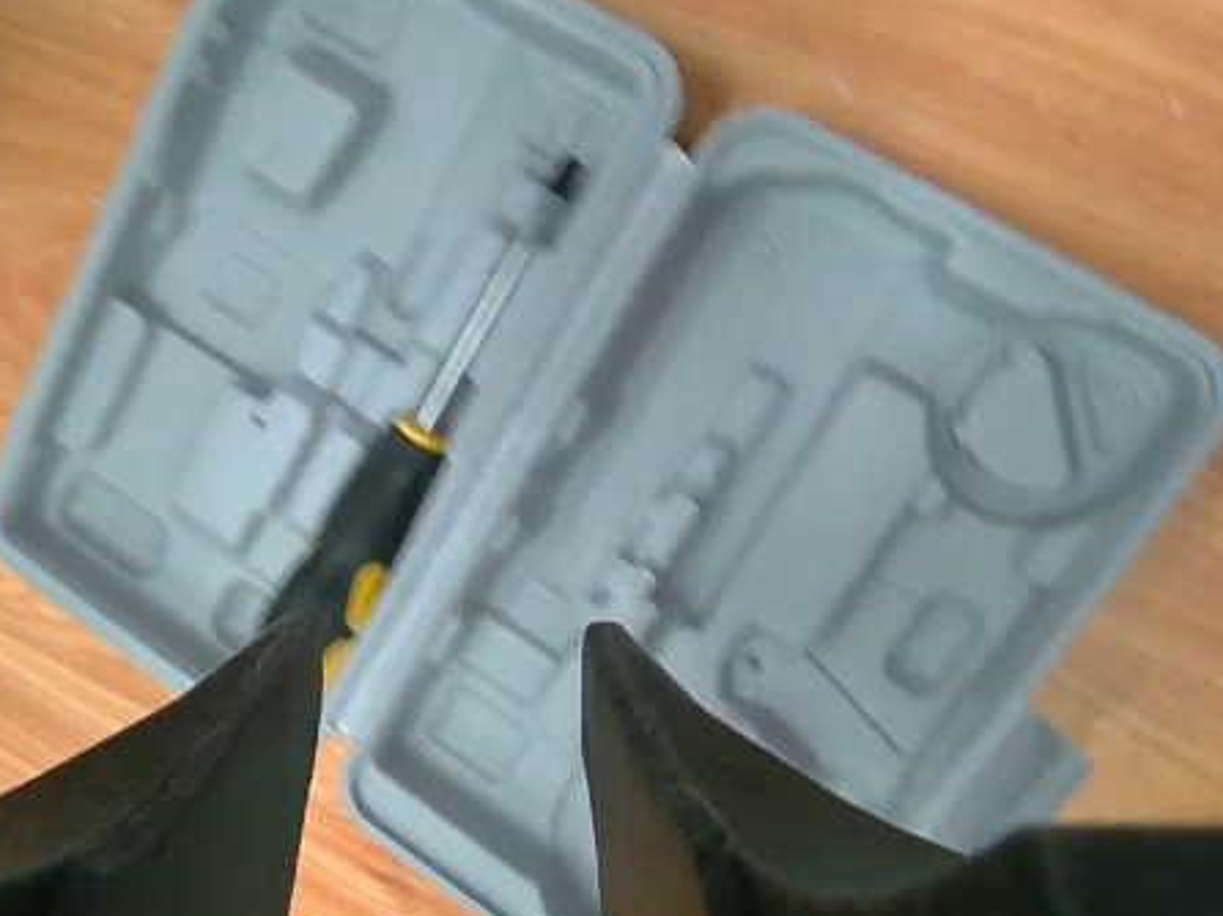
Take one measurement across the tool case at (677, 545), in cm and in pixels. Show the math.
Physical size ≈ 26.2 cm
Edge pixels: (94, 234), (1083, 762)
Size in the image = √((1083 − 94)² + (762 − 234)²) = 1121 px
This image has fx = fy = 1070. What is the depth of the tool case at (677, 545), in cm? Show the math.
Distance from the camera = focal length × physical size / size in the image = 1070 × 26.2 / 1121 = 25.0 cm
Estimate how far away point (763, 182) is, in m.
0.238
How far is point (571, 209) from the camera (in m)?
0.249
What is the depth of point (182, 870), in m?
0.086
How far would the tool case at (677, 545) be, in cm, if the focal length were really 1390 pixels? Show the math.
Distance from the camera = focal length × physical size / size in the image = 1390 × 26.2 / 1121 = 32.5 cm
